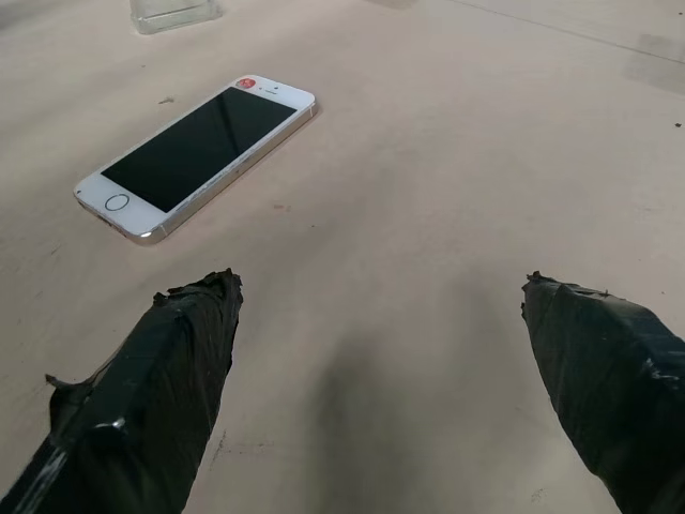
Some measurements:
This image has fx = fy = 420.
1. Please report the distance between the lens and point (228, 331). Answer in cm. Tell me briefly.
Somewhere near 9.5 centimeters.
2. Order point (335, 421) and point (420, 209) by distance to the camera: which is closest? Answer in a sentence.
Point (335, 421) is closer.
3. Compute the depth of point (412, 136) in camera coordinates. Answer in cm. Tell me briefly.
Estimated at 19.5 centimeters.
4. Could you estimate how far point (500, 161) is from the camera, in cm? Tell me briefly.
Maybe 18.0 centimeters.
5. What's the distance to point (216, 187) from the camera position, in cm? Tell me briefly.
About 18.7 centimeters.
6. Let me know whether point (451, 254) is farther from the camera than 7 centimeters.
yes
7. Between point (335, 421) and point (216, 187), how far is it, in cm? Answer in a sentence.
It's about 11.6 centimeters.
